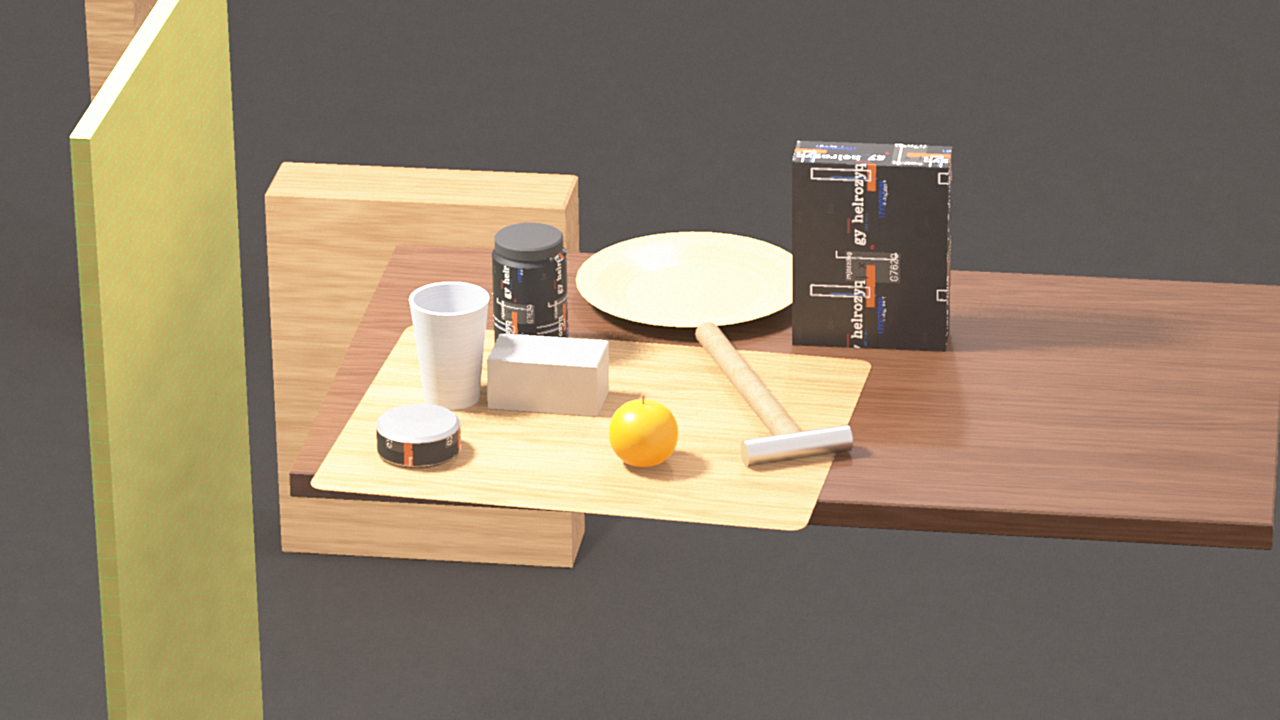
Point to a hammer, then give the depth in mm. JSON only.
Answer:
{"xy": [769, 411], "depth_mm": 4971}

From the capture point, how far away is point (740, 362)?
5073 mm

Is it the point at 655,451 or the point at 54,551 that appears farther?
the point at 54,551

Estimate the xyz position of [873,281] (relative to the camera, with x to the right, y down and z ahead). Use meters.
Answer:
(0.244, -0.082, 5.128)

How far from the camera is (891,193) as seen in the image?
5.084 metres

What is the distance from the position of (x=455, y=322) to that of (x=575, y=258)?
16.64 inches

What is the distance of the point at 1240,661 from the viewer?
6.467 metres

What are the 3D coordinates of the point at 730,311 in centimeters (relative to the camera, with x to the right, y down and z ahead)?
(9.7, -5.2, 524.3)

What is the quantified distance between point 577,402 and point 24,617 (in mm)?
1805

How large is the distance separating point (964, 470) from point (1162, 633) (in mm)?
1702

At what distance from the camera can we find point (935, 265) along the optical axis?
511.2 centimetres

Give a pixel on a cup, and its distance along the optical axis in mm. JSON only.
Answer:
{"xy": [450, 341], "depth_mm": 4996}

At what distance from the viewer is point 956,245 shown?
25.298 feet

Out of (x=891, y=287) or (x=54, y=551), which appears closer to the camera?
(x=891, y=287)

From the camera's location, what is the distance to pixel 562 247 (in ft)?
16.742

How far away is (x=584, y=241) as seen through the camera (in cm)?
774.3

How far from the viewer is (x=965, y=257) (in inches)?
301.89

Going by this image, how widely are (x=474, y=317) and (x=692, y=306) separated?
0.346 metres

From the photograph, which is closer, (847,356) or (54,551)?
(847,356)
